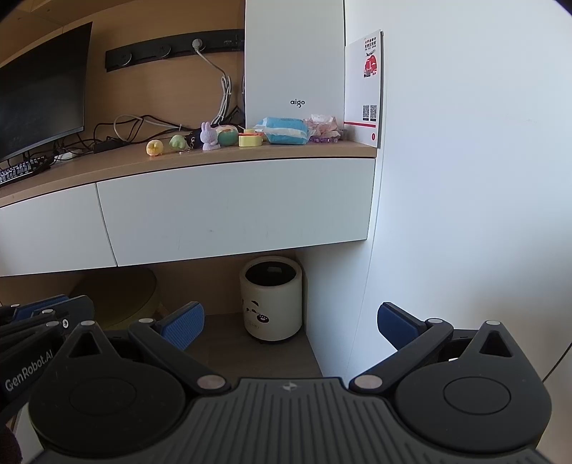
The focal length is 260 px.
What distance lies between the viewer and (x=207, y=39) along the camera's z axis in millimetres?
663

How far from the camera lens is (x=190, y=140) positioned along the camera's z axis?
39.8 centimetres

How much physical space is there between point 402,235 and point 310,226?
6.05 inches

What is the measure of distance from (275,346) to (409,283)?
0.780 meters

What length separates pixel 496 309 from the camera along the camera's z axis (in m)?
0.213

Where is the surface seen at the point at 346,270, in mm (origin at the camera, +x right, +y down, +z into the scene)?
(125, 63, 600)

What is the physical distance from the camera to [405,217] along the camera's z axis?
36.8 cm

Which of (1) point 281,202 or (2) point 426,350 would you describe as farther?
(1) point 281,202

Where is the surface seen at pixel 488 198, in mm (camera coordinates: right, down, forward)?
(200, -45, 215)

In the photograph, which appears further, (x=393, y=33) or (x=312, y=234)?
(x=312, y=234)

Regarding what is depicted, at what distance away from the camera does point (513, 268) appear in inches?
7.53

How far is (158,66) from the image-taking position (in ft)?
2.194

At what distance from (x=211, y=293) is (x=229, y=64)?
0.913 m

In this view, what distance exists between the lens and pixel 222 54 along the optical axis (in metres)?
0.706

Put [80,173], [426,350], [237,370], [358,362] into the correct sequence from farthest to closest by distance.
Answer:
1. [237,370]
2. [358,362]
3. [80,173]
4. [426,350]

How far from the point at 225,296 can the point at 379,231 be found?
2.823 ft

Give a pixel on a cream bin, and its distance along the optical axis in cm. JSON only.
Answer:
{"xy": [272, 300], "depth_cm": 89.1}

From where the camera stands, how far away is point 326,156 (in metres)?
0.400
